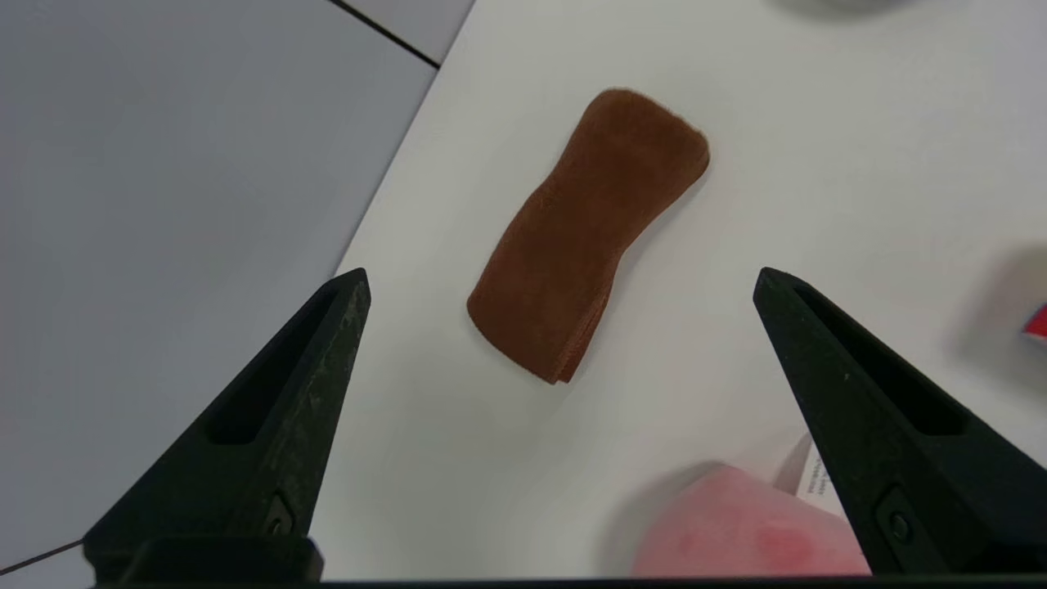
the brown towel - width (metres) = 0.060
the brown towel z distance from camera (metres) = 0.268
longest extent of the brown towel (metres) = 0.157
